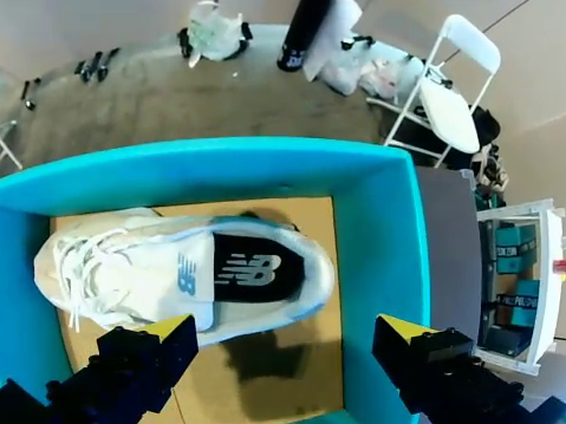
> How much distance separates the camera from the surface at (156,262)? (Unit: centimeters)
14.7
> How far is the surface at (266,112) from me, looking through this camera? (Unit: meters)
1.139
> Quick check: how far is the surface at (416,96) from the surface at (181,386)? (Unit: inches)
72.3
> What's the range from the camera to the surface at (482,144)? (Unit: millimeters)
1054
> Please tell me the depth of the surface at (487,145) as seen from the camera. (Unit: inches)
42.6
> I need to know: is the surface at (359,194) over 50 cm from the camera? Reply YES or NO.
NO
